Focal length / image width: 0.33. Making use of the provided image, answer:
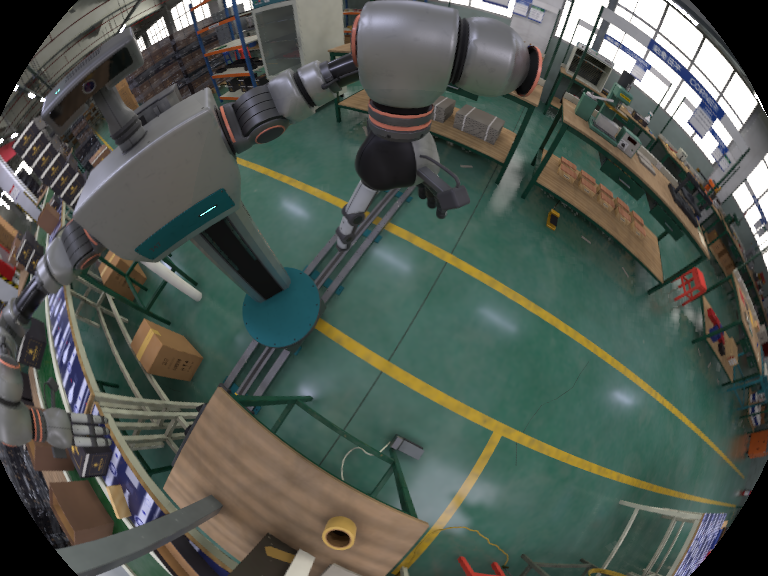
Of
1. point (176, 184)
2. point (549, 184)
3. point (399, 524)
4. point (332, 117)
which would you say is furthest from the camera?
point (332, 117)

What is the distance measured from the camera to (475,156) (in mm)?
2096

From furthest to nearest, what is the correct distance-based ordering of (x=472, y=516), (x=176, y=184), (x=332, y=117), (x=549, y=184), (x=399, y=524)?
(x=332, y=117), (x=549, y=184), (x=472, y=516), (x=399, y=524), (x=176, y=184)

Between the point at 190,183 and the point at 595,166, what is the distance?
13.396 feet

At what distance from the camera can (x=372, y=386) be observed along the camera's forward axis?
1.297 metres

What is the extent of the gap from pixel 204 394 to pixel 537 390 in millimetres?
2074

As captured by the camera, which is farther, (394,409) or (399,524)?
(394,409)

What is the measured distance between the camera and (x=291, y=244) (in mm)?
1639

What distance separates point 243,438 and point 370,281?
1.196 meters

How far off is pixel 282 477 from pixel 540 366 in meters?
1.532

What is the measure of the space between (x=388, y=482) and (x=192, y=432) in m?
1.075

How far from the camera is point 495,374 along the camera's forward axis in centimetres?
132.7

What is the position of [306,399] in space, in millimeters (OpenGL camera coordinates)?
(-383, -550, -1129)

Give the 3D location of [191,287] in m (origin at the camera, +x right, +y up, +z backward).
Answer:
(-1.282, 0.003, -1.351)

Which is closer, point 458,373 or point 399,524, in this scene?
point 399,524

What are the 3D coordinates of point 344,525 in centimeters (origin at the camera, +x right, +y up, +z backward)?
(-7.7, -46.4, -33.7)

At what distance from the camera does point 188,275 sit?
1.528 m

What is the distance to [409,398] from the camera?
1275mm

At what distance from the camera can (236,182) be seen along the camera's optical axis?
1.412 feet

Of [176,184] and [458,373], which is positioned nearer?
[176,184]

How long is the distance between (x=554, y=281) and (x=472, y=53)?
1.904 m

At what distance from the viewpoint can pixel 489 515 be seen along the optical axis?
96.8 cm

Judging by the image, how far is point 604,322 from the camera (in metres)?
1.458
